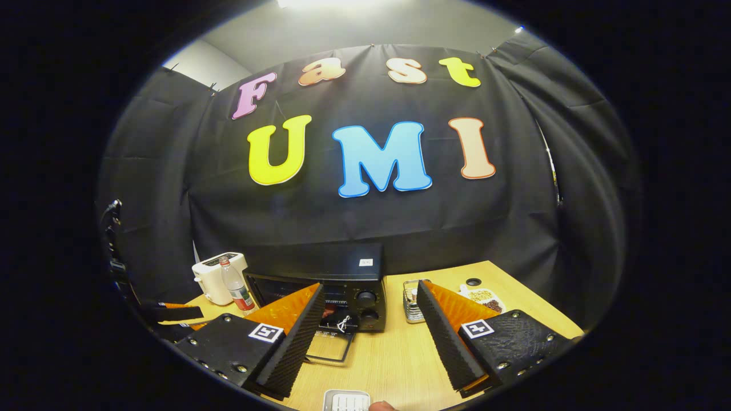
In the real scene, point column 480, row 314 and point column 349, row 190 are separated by 61 centimetres, point to point.
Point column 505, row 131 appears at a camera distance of 57 centimetres.
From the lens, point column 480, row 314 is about 7 centimetres away.
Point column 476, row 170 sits 60 centimetres from the camera.
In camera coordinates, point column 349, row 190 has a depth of 65 centimetres.
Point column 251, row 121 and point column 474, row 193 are 105 centimetres apart.
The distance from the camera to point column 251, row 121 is 65 centimetres.
